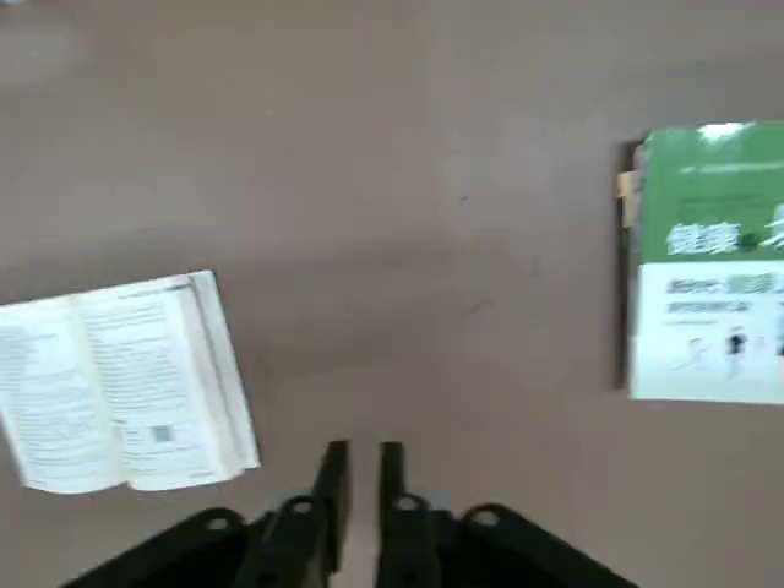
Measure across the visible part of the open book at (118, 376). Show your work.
True size ≈ 24.4 cm
Endpoints: (103, 289), (138, 490)
Size in the image = √((138 − 103)² + (490 − 289)²) = 204 px
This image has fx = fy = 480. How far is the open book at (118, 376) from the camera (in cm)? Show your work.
Distance = focal length × true size / size in the image = 480 × 24.4 / 204 = 57.4 cm
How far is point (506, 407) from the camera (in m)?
0.502
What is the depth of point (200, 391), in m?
0.528
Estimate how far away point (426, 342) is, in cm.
50.2
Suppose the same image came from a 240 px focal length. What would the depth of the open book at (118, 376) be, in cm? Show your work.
Distance = focal length × true size / size in the image = 240 × 24.4 / 204 = 28.7 cm
